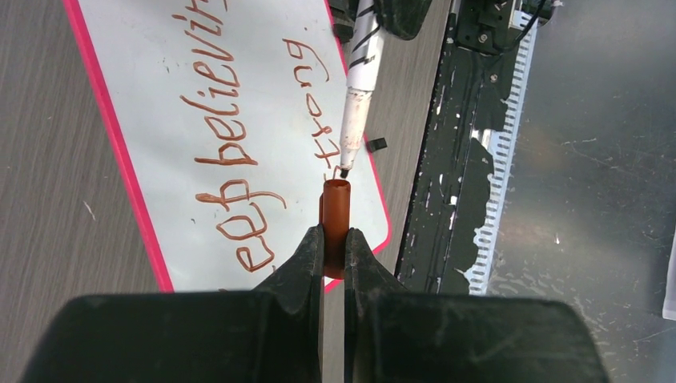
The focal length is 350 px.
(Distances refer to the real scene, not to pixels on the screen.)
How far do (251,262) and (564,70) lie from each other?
20.08 inches

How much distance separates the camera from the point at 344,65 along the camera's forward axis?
0.411 meters

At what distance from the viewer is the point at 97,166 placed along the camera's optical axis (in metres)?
0.396

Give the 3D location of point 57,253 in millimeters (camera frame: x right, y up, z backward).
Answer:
(-319, -71, -389)

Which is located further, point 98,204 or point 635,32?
point 635,32

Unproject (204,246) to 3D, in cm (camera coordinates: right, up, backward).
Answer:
(-8.7, -3.6, -22.6)

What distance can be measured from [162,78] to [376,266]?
203mm

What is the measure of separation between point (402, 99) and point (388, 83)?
0.028m

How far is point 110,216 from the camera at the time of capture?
0.399m

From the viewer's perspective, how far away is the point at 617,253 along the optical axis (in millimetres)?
505

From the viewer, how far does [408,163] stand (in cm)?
45.7

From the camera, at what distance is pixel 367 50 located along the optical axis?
0.357 ft

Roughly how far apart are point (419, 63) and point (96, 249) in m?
0.459

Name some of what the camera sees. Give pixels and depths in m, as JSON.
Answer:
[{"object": "brown-red marker cap", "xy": [337, 207], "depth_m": 0.137}]

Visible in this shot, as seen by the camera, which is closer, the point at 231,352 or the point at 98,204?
the point at 231,352

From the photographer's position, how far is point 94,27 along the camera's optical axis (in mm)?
197

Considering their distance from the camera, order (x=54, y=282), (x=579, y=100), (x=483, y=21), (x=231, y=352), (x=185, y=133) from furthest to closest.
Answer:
(x=579, y=100) → (x=483, y=21) → (x=54, y=282) → (x=185, y=133) → (x=231, y=352)

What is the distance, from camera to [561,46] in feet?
1.618
